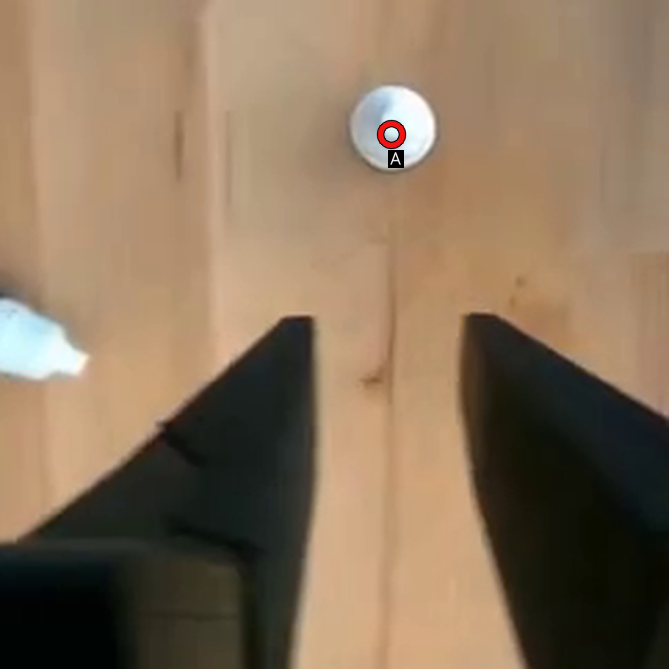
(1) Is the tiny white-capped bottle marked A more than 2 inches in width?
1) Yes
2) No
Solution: 2) No
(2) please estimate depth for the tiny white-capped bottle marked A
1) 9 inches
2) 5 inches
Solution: 1) 9 inches
